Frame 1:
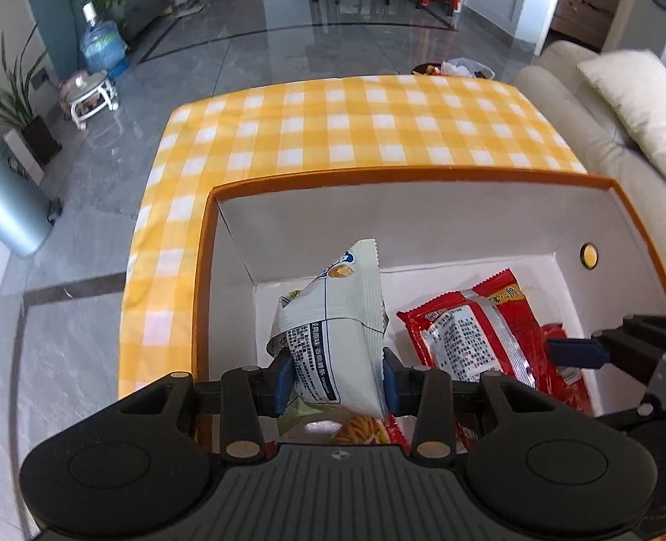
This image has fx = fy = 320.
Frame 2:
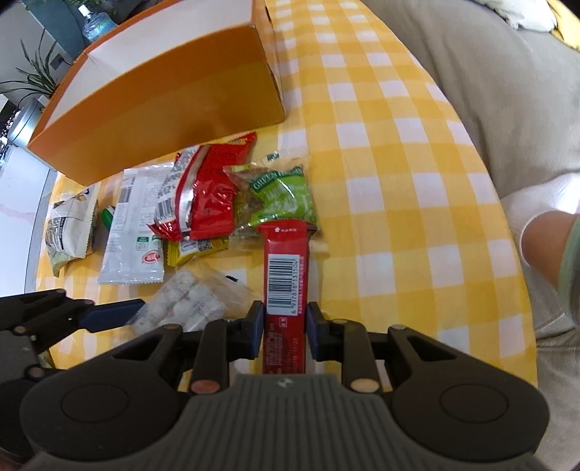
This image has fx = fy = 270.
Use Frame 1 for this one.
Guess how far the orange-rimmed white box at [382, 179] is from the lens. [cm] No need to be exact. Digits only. 17
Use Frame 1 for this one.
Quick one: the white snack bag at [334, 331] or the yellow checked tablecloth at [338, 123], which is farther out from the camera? yellow checked tablecloth
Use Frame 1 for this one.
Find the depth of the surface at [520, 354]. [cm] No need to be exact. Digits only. 16
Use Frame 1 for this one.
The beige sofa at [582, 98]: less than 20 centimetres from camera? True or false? false
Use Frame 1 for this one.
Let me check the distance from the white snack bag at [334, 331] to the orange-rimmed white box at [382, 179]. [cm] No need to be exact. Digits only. 9
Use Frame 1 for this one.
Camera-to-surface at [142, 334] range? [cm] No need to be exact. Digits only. 24
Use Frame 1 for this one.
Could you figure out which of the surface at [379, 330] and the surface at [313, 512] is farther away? surface at [379, 330]
